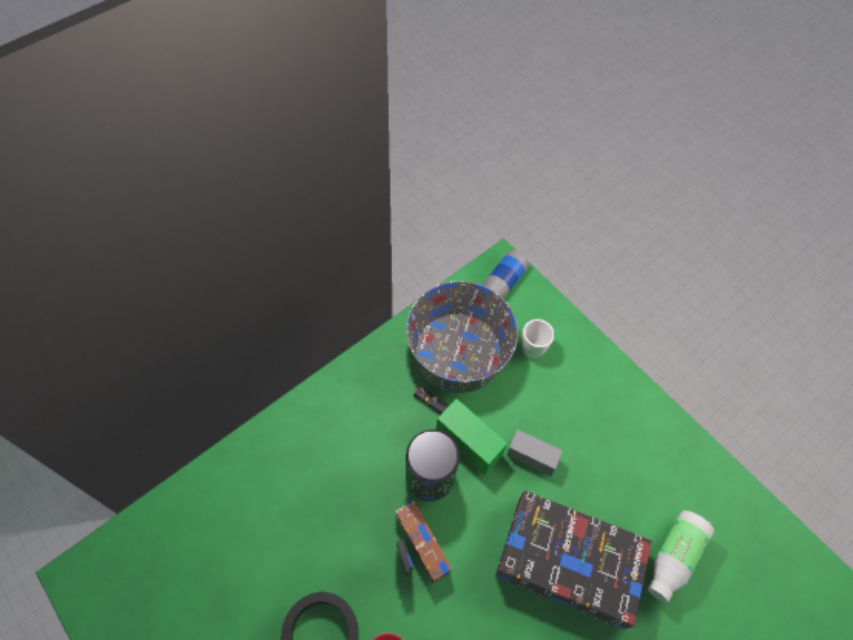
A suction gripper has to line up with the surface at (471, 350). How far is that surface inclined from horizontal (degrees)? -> approx. 0 degrees
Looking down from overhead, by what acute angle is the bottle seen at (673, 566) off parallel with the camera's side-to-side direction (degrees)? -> approx. 53 degrees
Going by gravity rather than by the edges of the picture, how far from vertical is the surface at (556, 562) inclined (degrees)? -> approx. 90 degrees
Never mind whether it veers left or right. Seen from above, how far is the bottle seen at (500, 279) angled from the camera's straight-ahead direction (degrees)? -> approx. 33 degrees
